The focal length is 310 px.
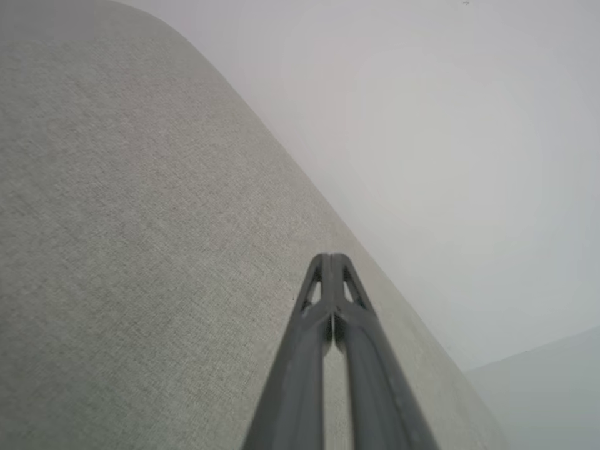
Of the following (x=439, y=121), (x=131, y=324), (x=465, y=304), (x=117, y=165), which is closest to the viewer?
(x=131, y=324)

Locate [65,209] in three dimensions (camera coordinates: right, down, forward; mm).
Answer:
(-127, -9, 178)

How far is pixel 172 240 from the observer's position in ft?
0.711

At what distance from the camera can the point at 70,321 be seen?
0.156m

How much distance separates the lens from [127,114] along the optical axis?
0.251 metres

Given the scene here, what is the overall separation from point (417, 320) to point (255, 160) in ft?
1.195

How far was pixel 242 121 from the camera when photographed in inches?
15.39

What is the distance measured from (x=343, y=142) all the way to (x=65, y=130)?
0.468m

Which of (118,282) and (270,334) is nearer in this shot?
(118,282)

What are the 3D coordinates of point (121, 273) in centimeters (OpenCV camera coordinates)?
(-9.9, 2.7, 18.3)

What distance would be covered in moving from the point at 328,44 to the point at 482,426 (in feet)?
2.289

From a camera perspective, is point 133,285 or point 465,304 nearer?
point 133,285

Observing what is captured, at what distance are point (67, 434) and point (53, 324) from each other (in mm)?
48

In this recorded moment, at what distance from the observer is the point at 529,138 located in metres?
0.505

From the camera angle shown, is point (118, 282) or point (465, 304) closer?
point (118, 282)

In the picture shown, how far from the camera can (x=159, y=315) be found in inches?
7.35

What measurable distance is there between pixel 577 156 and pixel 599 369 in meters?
0.635

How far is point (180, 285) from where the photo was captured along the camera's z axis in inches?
8.04

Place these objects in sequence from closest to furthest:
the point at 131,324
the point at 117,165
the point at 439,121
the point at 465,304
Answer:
the point at 131,324
the point at 117,165
the point at 439,121
the point at 465,304

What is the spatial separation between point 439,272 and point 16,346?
706 millimetres

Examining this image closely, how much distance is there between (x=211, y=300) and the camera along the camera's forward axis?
21.4 centimetres

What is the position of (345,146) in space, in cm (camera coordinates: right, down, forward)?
(9.0, -15.6, 59.9)

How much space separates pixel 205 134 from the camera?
0.310m
